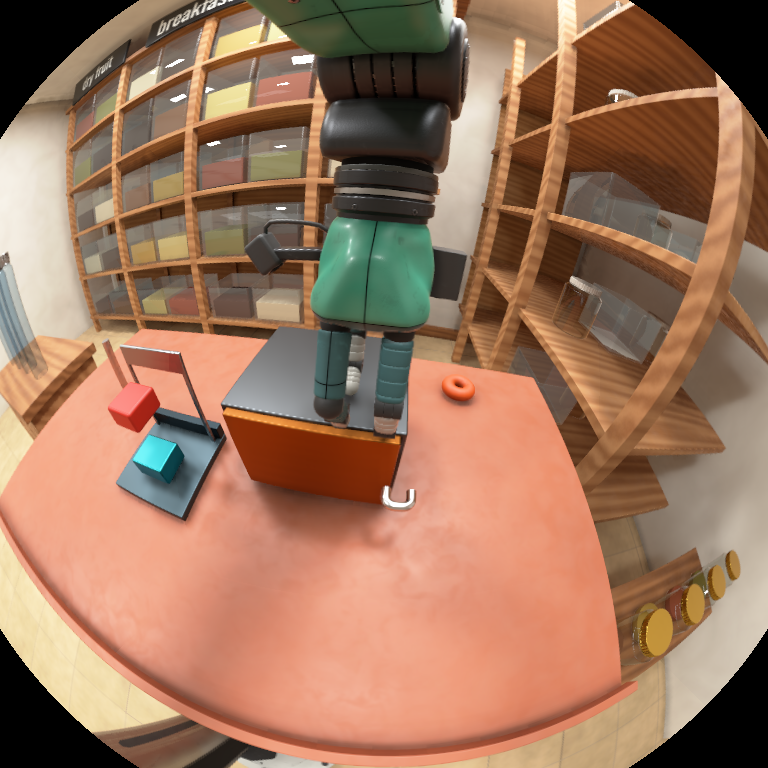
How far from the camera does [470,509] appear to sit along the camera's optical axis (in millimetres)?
312

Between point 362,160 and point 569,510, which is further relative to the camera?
point 569,510

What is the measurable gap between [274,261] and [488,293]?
7.388 feet

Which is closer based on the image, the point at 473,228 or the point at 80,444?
the point at 80,444

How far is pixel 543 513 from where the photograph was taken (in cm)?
30.7

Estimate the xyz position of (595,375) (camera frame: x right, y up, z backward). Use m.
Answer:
(0.689, 0.028, -0.709)

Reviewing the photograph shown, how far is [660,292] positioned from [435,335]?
186.2cm

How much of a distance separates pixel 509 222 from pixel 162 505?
2.358m

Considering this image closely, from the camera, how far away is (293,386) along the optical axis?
26.2 cm

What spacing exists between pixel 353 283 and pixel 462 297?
2.388 m

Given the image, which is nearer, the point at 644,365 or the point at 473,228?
the point at 644,365

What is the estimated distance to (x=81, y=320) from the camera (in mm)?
1847

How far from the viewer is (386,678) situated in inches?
5.90

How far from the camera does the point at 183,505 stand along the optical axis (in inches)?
9.70

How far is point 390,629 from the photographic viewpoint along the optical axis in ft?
0.634

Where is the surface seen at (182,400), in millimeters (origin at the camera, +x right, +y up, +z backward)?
(-353, -29, -391)

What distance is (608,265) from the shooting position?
4.989ft

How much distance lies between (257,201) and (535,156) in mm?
2074

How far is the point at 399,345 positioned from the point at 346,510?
23.2 centimetres

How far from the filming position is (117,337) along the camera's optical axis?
190.3 cm

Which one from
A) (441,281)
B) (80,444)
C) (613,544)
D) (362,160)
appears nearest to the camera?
(362,160)

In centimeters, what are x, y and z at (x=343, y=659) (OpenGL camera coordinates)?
(-3.8, -25.9, -16.3)

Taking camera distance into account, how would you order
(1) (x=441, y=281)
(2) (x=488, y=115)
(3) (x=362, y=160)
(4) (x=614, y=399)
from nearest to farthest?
(3) (x=362, y=160) < (1) (x=441, y=281) < (4) (x=614, y=399) < (2) (x=488, y=115)
